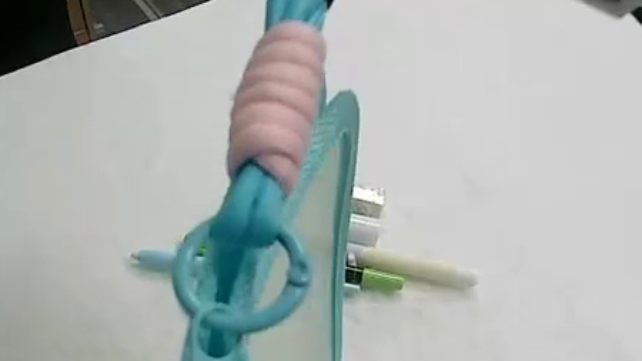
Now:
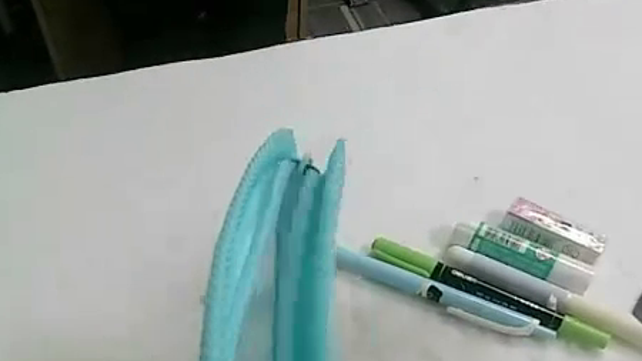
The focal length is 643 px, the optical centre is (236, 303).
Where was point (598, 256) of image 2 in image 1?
[381, 208]
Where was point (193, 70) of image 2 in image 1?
out of view
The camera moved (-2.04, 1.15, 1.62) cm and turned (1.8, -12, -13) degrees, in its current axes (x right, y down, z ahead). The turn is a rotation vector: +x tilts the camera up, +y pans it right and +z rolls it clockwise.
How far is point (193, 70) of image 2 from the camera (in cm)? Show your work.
Same point in image 1: out of view, so can't triangulate
Depth by eye ≈ 51.1 cm
